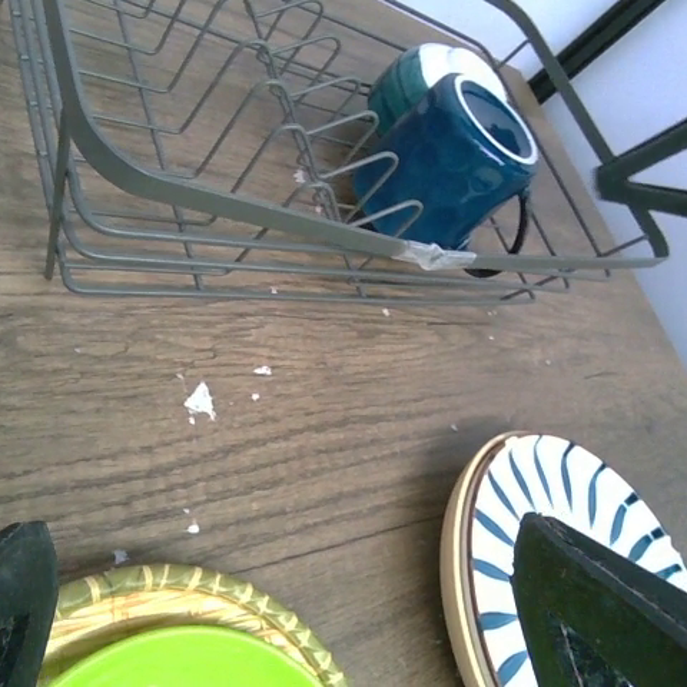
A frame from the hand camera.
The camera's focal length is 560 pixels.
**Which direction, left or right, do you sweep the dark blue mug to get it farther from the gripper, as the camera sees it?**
Right

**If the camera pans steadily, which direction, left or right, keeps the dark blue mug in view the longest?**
Right

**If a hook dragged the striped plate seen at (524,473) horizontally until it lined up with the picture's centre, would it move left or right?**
Left

